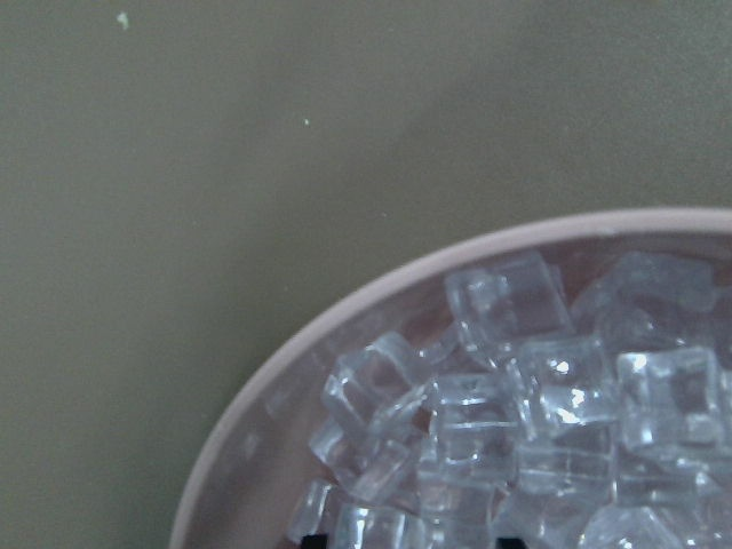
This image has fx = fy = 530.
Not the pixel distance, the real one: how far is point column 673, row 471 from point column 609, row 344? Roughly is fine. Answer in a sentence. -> It's about 3 centimetres.
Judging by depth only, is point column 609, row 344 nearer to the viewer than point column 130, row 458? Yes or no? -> yes
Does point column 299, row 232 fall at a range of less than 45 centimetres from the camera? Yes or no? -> yes
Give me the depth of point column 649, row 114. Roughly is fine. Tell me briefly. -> Somewhere near 17 centimetres.
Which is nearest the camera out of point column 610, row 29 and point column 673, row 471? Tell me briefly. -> Looks like point column 673, row 471.
